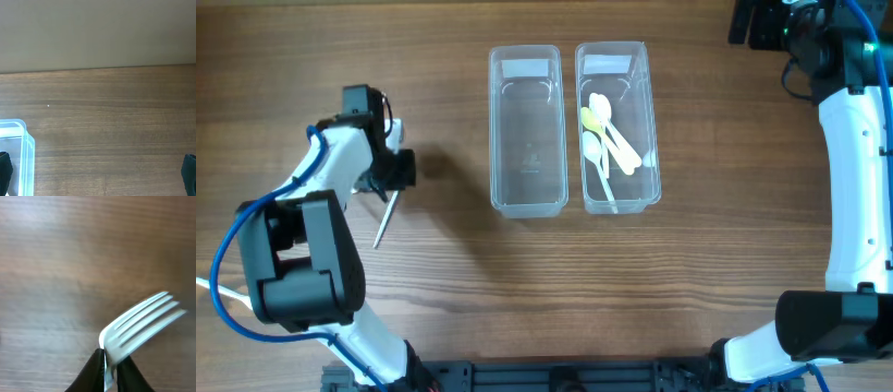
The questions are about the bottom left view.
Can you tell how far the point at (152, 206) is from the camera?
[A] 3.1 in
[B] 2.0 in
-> A
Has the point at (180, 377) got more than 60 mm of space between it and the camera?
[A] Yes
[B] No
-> A
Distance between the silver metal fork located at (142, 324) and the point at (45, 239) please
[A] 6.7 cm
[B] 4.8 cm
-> A
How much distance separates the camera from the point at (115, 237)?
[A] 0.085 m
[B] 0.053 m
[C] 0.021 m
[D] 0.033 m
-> A
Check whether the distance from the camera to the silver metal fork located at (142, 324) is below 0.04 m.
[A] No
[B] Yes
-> A
